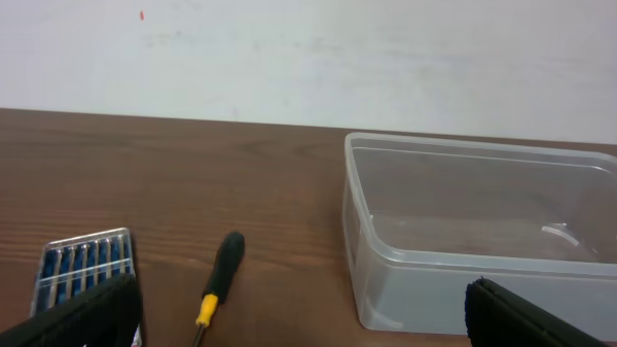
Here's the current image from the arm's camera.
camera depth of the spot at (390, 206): 40.3cm
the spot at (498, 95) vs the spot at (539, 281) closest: The spot at (539, 281)
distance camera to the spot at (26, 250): 30.8cm
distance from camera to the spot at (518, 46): 55.8cm
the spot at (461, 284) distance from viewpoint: 22.8cm
